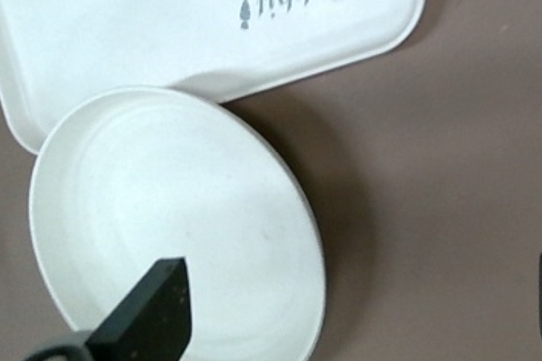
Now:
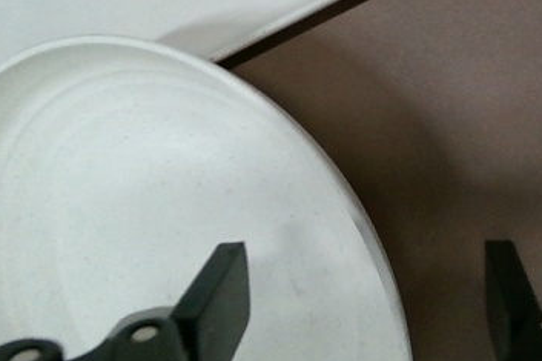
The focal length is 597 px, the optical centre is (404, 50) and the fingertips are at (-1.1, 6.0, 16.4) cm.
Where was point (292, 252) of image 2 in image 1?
[266, 214]
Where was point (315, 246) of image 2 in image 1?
[279, 212]
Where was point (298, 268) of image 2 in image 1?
[267, 224]
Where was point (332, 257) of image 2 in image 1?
[289, 219]
